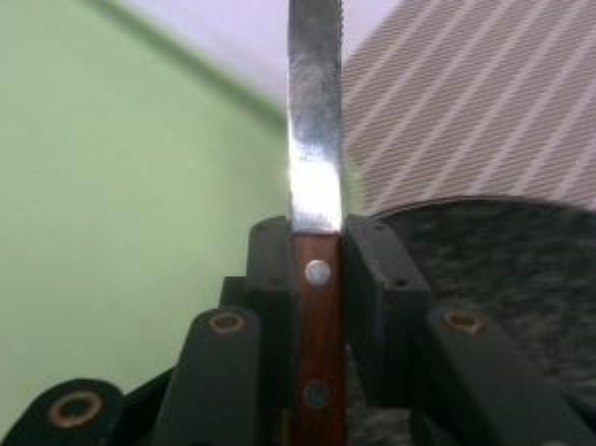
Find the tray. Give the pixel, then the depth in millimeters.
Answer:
(31, 206), 178 millimeters

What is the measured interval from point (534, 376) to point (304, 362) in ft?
0.143

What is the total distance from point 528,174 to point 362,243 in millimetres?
117

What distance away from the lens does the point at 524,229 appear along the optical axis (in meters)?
0.146

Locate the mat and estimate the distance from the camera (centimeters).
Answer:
(534, 97), 18.6 centimeters

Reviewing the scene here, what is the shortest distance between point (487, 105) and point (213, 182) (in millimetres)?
118

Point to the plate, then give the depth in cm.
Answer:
[556,279], 14.3 cm

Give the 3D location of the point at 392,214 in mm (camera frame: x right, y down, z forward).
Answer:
(31, -3, 146)

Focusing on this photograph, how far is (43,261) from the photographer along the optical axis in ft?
0.558

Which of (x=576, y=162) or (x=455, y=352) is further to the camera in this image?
(x=576, y=162)

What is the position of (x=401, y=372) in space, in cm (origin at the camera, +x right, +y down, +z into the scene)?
(1.8, 2.6, 7.7)

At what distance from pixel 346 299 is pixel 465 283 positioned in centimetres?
6.8

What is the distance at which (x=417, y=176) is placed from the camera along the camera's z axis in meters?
0.177

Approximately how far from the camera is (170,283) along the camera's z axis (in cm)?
16.6

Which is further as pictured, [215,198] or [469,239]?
[215,198]

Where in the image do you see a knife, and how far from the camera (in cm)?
(314,188), 9.7 cm

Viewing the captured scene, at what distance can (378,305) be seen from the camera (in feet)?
0.249

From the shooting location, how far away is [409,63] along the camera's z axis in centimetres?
19.6

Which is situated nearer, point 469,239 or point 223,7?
point 469,239

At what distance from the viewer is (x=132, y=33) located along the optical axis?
0.203 metres

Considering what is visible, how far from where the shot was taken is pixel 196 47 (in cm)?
20.4
